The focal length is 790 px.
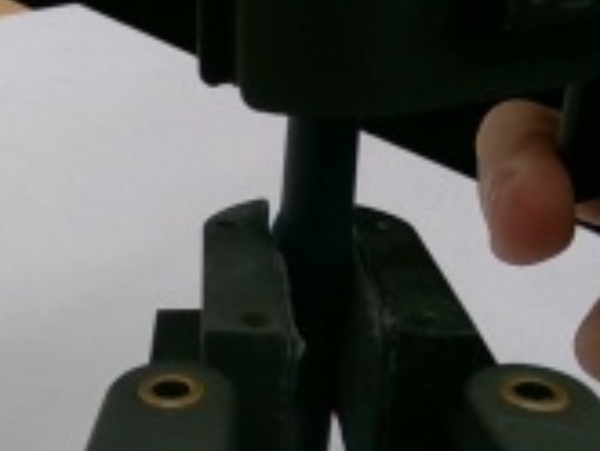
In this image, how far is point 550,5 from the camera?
7.8 centimetres

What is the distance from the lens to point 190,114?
45.3 centimetres

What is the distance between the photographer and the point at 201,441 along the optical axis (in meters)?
0.065

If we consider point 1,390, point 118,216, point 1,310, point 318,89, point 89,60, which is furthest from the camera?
point 89,60

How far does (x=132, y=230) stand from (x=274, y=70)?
0.277 m

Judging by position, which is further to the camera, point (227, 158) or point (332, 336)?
point (227, 158)

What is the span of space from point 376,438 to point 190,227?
11.08 inches

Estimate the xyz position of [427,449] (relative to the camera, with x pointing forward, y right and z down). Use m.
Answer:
(0.082, 0.013, 0.023)

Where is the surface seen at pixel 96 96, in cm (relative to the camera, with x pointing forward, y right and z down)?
(44.5, -11.7, -7.4)

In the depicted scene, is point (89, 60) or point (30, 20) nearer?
point (89, 60)

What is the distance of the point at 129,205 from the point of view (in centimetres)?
35.8

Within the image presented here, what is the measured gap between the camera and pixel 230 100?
48.9cm

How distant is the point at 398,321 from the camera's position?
0.080 meters

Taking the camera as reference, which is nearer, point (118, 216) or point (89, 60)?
point (118, 216)

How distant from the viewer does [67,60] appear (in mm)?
478

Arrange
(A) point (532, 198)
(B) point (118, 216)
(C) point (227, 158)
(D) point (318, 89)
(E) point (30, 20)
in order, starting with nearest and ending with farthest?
(D) point (318, 89) → (A) point (532, 198) → (B) point (118, 216) → (C) point (227, 158) → (E) point (30, 20)

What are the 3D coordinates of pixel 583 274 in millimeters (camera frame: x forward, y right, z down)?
(417, 143, 25)

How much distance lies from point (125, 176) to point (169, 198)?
2.6cm

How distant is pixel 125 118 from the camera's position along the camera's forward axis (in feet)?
1.414

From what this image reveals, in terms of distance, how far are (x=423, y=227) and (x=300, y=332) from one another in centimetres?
32.6

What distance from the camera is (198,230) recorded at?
35.4 centimetres

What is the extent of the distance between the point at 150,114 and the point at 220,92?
0.063 m

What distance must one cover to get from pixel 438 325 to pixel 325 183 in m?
0.021
